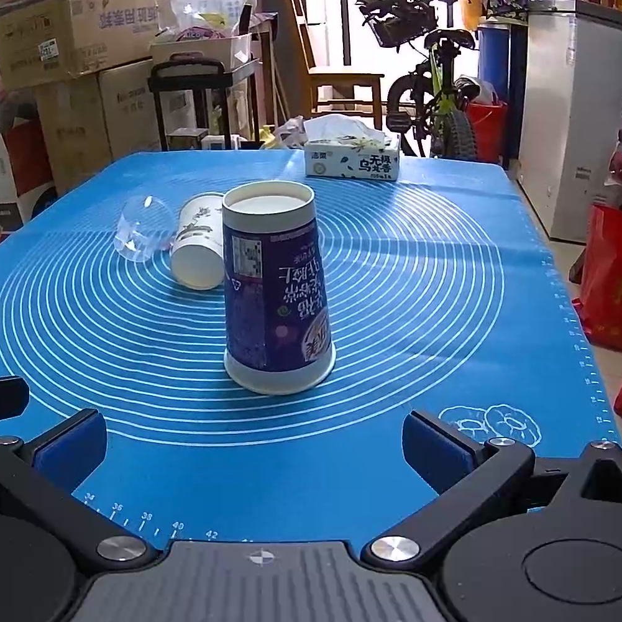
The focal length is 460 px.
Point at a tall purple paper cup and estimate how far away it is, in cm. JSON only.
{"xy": [278, 332], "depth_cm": 28.1}
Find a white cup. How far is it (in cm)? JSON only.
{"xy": [195, 256], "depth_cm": 39.3}
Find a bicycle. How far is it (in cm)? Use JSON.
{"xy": [399, 20], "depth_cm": 132.3}
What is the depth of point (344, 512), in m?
0.227
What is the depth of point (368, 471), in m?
0.248
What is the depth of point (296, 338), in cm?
28.5
